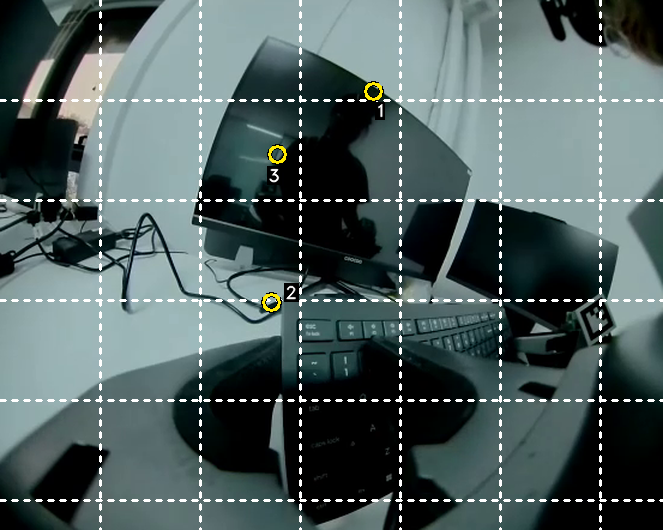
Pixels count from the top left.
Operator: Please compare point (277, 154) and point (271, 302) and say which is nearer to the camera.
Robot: point (277, 154)
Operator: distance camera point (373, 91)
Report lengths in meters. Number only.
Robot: 0.264
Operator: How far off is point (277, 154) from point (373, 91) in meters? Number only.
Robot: 0.236
